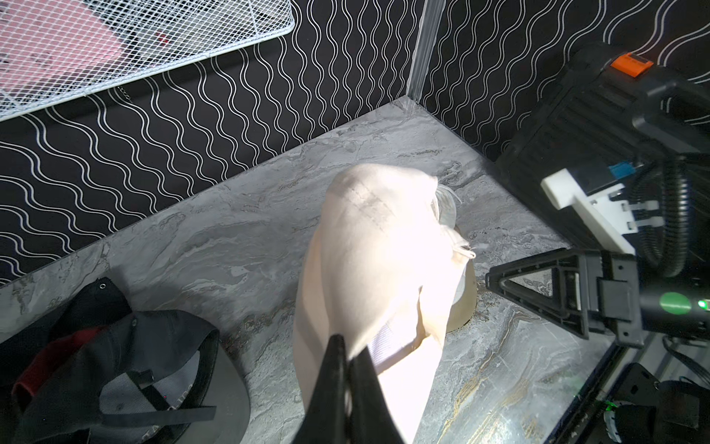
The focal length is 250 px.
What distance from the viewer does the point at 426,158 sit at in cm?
64.8

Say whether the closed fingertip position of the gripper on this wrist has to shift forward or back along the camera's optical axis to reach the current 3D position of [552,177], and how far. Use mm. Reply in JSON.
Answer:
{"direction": "forward", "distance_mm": 159}

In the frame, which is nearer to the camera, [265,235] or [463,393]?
[463,393]

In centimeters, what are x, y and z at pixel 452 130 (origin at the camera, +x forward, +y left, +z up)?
(77.9, -32.4, 23.3)

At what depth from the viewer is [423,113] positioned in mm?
745

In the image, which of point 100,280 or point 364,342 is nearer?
point 364,342

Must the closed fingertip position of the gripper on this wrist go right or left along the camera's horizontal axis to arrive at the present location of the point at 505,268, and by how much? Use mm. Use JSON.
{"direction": "right", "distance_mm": 163}

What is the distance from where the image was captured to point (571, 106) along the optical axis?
42.2 cm

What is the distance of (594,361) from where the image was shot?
0.41 metres

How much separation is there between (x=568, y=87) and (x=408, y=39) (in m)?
0.42

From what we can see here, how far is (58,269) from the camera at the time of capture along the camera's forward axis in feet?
1.57

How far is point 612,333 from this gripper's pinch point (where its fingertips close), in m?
0.25

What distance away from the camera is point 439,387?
391 mm

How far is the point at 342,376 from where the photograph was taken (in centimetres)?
7.3

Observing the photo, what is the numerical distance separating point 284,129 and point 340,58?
0.21 metres

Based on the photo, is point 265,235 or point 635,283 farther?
point 265,235

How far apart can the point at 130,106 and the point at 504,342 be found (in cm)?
74.2

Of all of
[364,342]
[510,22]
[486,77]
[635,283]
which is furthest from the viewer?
[486,77]

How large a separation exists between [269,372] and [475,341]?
348mm

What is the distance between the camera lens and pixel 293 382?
39.3 cm

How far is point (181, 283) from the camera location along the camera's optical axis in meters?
0.47

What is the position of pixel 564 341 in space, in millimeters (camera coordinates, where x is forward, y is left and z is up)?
(429, -372, -213)

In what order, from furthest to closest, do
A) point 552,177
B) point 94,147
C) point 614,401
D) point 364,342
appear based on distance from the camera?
point 94,147 → point 614,401 → point 552,177 → point 364,342

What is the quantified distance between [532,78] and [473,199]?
0.870ft

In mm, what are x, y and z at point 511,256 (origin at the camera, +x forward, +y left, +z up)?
(510, -334, -89)

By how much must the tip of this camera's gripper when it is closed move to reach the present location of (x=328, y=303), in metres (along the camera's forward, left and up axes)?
(0.021, 0.010, 0.010)

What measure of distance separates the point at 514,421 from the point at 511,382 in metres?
0.05
